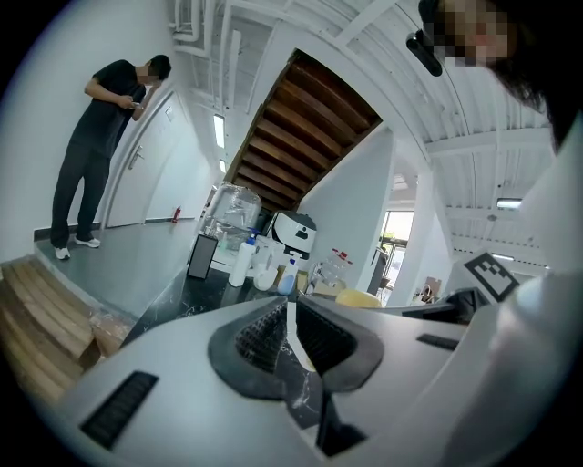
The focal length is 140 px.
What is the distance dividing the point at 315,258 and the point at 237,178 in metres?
1.838

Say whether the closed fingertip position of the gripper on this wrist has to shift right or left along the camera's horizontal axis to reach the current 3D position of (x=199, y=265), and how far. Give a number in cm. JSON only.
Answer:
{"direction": "left", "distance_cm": 27.1}

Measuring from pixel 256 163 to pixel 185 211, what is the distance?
3.155m

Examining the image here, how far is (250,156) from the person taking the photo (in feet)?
6.160

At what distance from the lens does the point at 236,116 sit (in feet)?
6.284

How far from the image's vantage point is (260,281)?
446mm

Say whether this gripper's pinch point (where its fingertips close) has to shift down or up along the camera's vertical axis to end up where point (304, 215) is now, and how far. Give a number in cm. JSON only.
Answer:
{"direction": "up", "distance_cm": 24.5}

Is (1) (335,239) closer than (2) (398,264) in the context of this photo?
Yes

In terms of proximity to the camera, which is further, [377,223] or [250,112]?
[250,112]

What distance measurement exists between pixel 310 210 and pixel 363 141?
130.6 cm

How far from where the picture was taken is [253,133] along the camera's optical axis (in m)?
1.600

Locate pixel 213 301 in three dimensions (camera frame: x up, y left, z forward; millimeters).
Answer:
(-171, 189, 287)

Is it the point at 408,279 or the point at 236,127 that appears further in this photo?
the point at 236,127

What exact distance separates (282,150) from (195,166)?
2.532 metres

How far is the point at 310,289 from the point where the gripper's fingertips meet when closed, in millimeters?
508

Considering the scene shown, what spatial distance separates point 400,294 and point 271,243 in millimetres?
1643

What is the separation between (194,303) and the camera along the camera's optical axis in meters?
0.245

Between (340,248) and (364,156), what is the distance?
4.018 ft

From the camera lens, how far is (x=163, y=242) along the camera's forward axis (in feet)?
6.639

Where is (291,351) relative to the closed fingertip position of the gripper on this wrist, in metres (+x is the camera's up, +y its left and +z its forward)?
(-0.184, 0.009, 0.110)

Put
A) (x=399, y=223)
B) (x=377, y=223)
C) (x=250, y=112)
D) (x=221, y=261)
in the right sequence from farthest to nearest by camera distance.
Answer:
1. (x=399, y=223)
2. (x=250, y=112)
3. (x=377, y=223)
4. (x=221, y=261)

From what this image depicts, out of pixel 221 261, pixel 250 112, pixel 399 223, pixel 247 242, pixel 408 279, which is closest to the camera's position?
pixel 247 242

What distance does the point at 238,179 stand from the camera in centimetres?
220.6

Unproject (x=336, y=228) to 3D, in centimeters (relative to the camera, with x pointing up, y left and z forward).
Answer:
(3.2, -51.9, 153.3)

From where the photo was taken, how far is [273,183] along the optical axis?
7.480 ft

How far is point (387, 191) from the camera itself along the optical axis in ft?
3.810

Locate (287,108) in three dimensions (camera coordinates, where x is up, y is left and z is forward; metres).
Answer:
(1.457, 0.048, 1.318)
